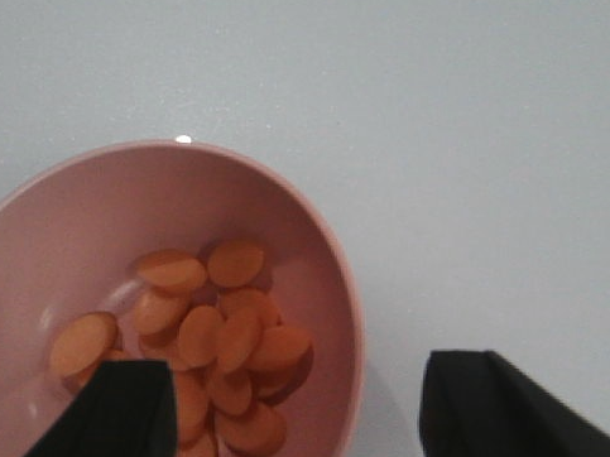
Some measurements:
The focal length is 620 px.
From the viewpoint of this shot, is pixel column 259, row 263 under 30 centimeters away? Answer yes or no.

Yes

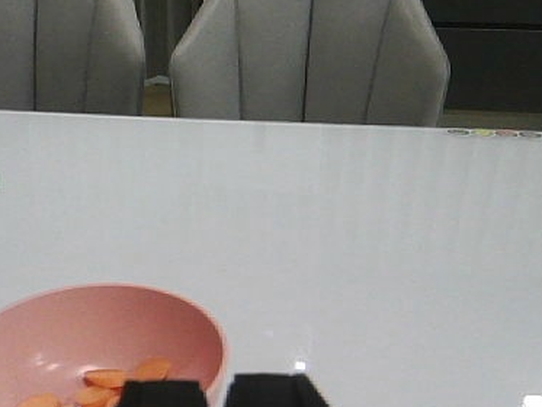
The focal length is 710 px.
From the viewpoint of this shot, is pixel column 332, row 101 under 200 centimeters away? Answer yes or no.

Yes

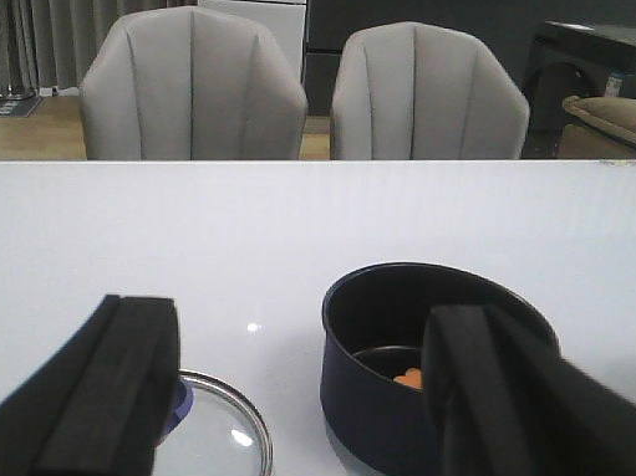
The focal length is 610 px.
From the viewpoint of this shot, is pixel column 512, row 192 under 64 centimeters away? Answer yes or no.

No

